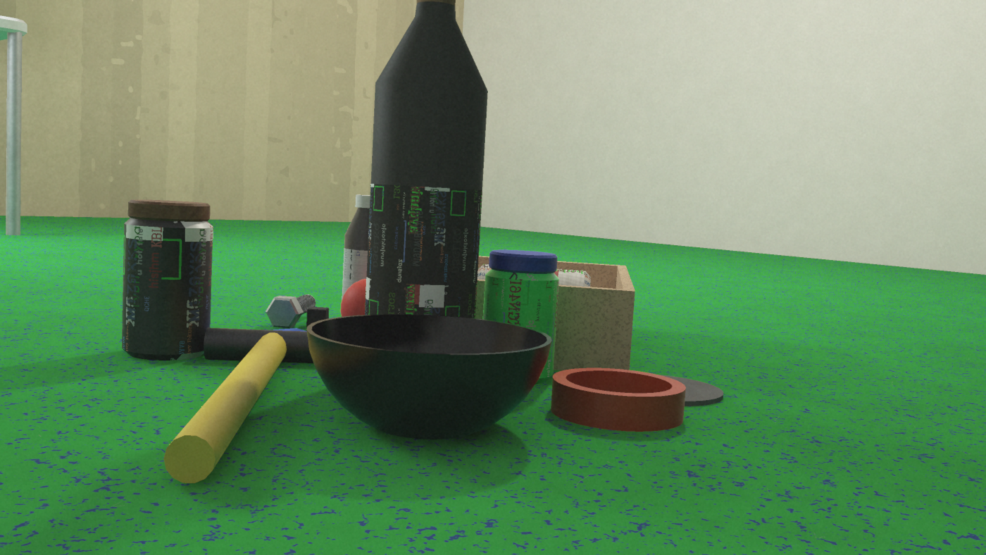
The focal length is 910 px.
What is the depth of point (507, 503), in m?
0.46
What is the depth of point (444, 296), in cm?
68.9
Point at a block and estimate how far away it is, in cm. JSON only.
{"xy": [316, 314], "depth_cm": 96.3}
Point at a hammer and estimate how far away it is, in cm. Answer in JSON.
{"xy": [232, 396], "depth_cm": 54.4}
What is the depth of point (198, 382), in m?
0.68
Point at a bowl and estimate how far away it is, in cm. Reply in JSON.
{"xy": [427, 379], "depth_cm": 51.9}
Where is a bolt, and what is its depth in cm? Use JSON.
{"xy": [289, 310], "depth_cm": 95.1}
